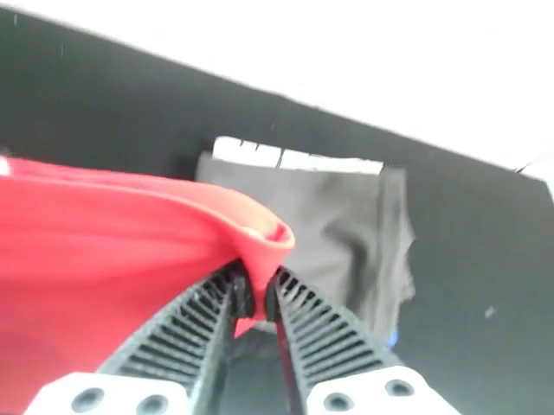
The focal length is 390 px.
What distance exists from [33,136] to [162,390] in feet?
1.121

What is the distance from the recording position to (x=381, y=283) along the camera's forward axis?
30.8cm

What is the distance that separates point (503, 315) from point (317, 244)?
0.242 meters

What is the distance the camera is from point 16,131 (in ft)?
1.092

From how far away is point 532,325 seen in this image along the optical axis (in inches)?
16.53

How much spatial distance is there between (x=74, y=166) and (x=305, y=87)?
0.284 meters

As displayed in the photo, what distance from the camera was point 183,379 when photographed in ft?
0.268

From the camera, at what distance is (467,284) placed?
41.7cm

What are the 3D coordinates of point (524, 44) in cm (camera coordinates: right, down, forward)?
(24.4, -17.1, 40.7)

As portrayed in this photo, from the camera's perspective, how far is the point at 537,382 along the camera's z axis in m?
0.385

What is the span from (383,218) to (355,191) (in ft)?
0.106

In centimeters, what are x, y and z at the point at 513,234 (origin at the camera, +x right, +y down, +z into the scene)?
(27.6, 3.3, 48.2)

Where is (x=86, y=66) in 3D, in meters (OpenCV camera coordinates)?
(-0.204, -0.142, 0.393)

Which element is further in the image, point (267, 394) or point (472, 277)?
point (472, 277)

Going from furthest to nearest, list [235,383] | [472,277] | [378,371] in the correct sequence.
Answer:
1. [472,277]
2. [235,383]
3. [378,371]

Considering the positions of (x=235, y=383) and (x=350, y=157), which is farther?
(x=350, y=157)

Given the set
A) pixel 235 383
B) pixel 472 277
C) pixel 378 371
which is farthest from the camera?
pixel 472 277

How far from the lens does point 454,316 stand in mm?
391

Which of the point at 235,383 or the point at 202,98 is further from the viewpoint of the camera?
the point at 202,98

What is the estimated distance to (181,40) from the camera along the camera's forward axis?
1.482ft

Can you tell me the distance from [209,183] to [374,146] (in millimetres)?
240

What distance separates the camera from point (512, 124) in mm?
496

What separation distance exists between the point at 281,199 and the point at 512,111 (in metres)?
0.338
